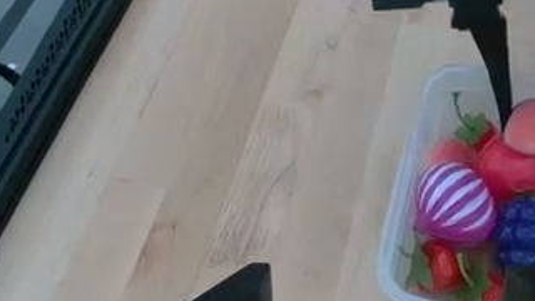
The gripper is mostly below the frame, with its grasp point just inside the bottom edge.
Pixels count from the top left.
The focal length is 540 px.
how much further forward from the fingertips to the tupperware at <392, 251>
[a] 0.18 m
[b] 0.33 m
[a] 0.18 m
Figure out whether the tupperware at <392, 251> lies left or right of the hand.
[a] left
[b] right
[b] right
